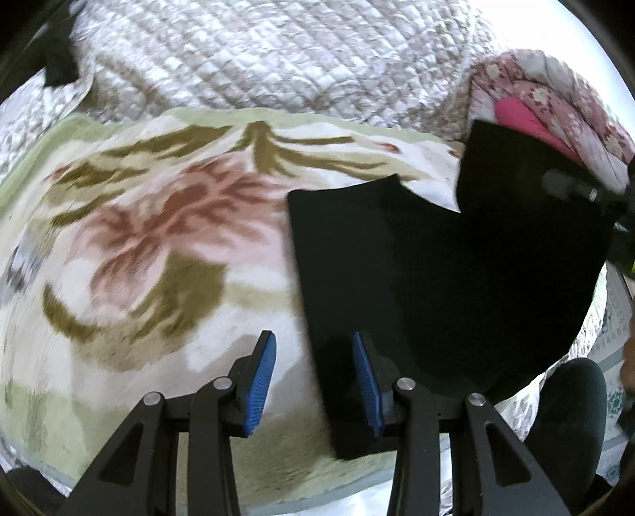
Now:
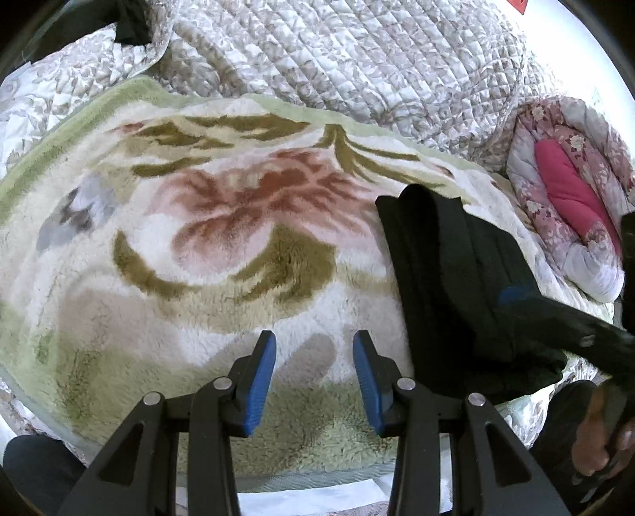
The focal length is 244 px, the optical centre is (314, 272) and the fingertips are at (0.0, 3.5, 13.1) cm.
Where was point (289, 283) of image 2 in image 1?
[174, 315]
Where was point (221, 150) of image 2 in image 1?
[134, 179]
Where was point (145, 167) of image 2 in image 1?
[63, 215]
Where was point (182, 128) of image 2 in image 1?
[97, 166]
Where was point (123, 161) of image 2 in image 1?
[47, 213]
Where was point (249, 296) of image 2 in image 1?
[141, 332]
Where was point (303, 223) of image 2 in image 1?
[193, 245]
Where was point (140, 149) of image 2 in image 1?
[60, 198]
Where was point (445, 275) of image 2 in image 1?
[360, 274]
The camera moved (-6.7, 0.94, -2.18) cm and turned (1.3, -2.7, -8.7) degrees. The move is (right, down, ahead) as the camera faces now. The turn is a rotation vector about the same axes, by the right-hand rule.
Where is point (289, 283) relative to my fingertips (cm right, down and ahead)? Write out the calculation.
Match in image 1: (174, 315)
Lens distortion: too large to triangulate
Depth ≈ 15.7 cm
Right of the camera = (x - centre x) * depth / focal length = (289 - 314) * 15.7 / 244 = -1.6 cm
Down from the camera = (y - centre y) * depth / focal length = (283 - 272) * 15.7 / 244 = 0.7 cm
Offset = (right, down, depth) - fingertips = (-1.6, 0.7, 15.7) - (0.0, 3.5, 13.1) = (-1.6, -2.8, 2.6) cm
Between the fingers? no
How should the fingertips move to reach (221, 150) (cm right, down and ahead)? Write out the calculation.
Match in image 1: (134, 179)
Lens distortion: too large to triangulate
Depth ≈ 23.5 cm
Right of the camera ≈ -10.4 cm
Down from the camera ≈ -13.7 cm
Offset = (right, down, depth) - fingertips = (-10.4, -13.7, 23.5) - (0.0, 3.5, 13.1) = (-10.4, -17.2, 10.4) cm
Between the fingers? no
